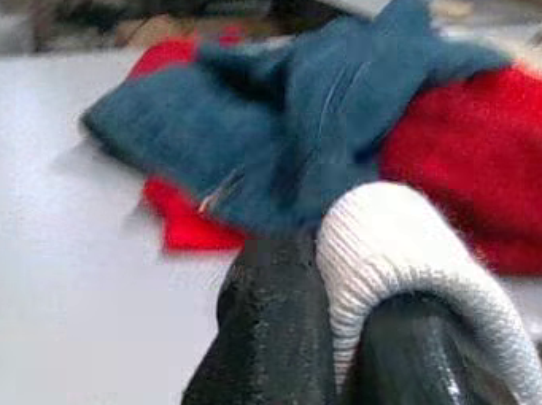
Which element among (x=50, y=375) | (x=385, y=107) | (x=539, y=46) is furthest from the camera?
(x=539, y=46)

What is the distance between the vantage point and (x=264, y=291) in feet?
0.23

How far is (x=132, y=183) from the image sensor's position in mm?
489

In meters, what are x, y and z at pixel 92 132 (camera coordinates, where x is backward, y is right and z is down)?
(-0.541, -0.149, -0.058)

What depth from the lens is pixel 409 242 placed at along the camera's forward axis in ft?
0.25

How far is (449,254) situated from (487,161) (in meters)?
0.33

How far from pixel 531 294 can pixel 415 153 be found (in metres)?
0.11

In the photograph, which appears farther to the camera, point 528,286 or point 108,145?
point 108,145

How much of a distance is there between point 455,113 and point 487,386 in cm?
37.3

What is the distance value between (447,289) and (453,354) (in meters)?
0.01

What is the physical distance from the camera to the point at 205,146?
0.49 metres

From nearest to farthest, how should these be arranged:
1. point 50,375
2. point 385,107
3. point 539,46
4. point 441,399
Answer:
point 441,399, point 50,375, point 385,107, point 539,46

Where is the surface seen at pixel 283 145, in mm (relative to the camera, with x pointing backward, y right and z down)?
(-474, 9, -41)

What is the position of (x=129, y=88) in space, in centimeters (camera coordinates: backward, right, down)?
(-56.7, -12.4, -10.0)

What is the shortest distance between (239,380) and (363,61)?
427mm

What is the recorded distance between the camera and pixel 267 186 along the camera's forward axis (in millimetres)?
435

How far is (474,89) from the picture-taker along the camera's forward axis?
46.6 cm

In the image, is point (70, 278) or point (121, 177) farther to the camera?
point (121, 177)

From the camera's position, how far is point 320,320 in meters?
0.07

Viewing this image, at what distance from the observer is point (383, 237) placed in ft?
0.26

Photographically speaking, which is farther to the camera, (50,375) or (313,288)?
(50,375)

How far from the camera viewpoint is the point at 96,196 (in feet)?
1.55
